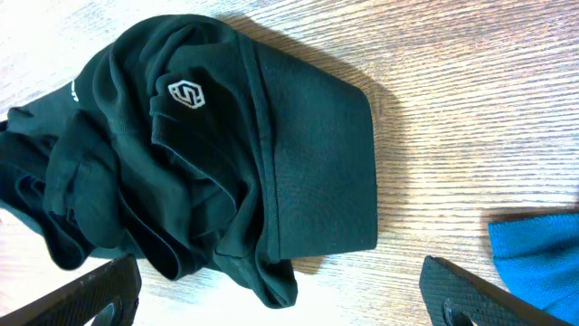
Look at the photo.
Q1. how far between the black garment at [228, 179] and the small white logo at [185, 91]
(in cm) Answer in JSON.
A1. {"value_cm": 5.4}

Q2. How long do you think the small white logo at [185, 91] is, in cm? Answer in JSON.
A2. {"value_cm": 2.0}

